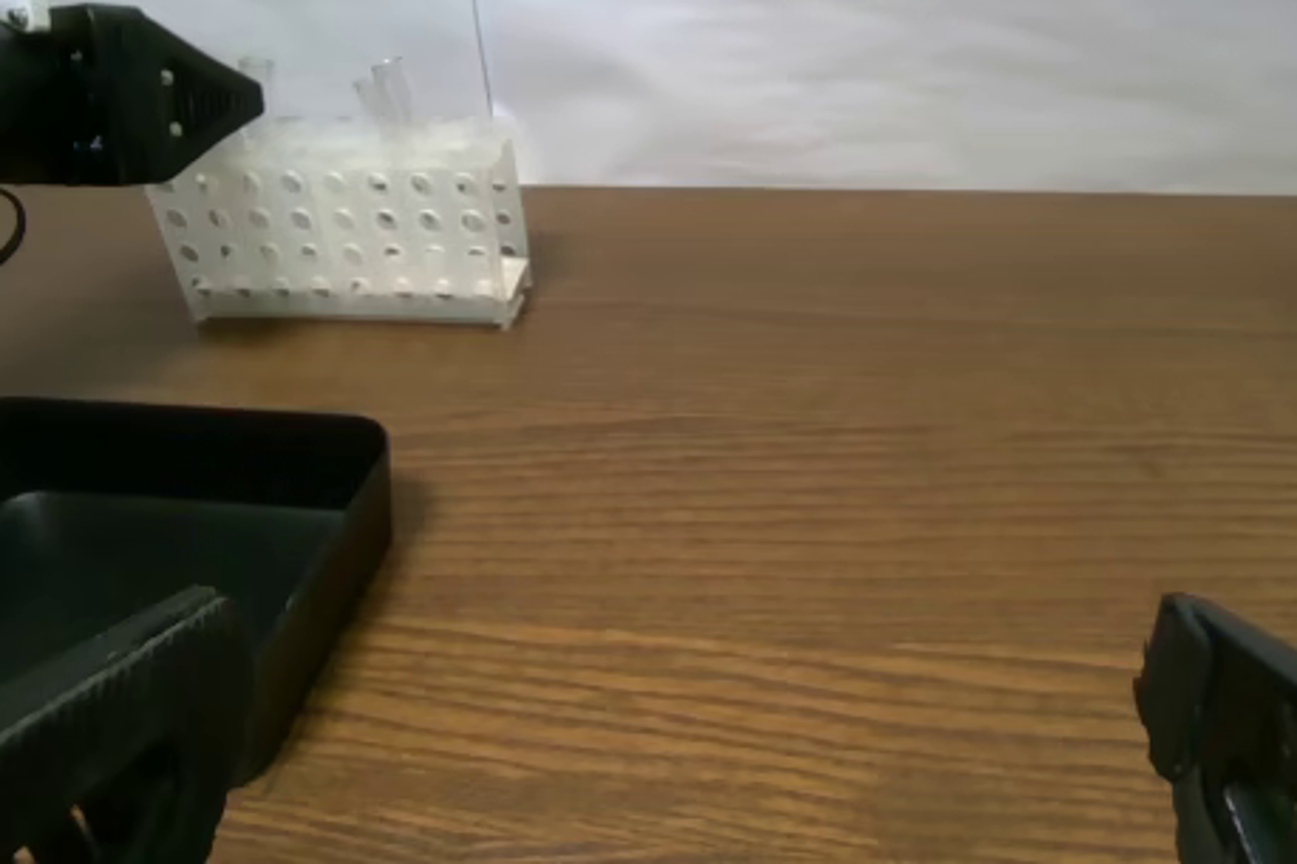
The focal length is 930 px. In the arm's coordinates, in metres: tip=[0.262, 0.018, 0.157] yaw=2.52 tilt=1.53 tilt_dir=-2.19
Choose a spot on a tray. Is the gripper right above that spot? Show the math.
Tray: at (77, 556)
Spot straight below the gripper: below the image
Offset right in the image ≈ -0.239 m
Offset up in the image ≈ 0.186 m
Image right, in the arm's axes = (cos(yaw), sin(yaw)) = (cos(2.52), sin(2.52)) = (-0.813, 0.582)
Image up, in the arm's axes = (-sin(yaw), cos(yaw)) = (-0.582, -0.813)
Move = offset right * image right + offset up * image up = -0.239 * (-0.813, 0.582) + 0.186 * (-0.582, -0.813) = (0.086, -0.290) m
Target = tip + move = (0.262, 0.018) + (0.086, -0.290) = (0.348, -0.272) m
Length of the move = sqrt(0.086^2 + (-0.290)^2) = 0.302 m
Lined up (within 0.02 m)? 0.302 >= 0.02, so no
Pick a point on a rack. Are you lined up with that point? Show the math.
Rack: at (344, 216)
Spot straight below the gripper: below the image
Offset right in the image ≈ -0.183 m
Offset up in the image ≈ 0.361 m
Image right, in the arm's axes = (cos(yaw), sin(yaw)) = (cos(2.52), sin(2.52)) = (-0.813, 0.582)
Image up, in the arm's axes = (-sin(yaw), cos(yaw)) = (-0.582, -0.813)
Move = offset right * image right + offset up * image up = -0.183 * (-0.813, 0.582) + 0.361 * (-0.582, -0.813) = (-0.061, -0.400) m
Target = tip + move = (0.262, 0.018) + (-0.061, -0.400) = (0.201, -0.382) m
Length of the move = sqrt((-0.061)^2 + (-0.400)^2) = 0.405 m
Lined up (within 0.02 m)? 0.405 >= 0.02, so no
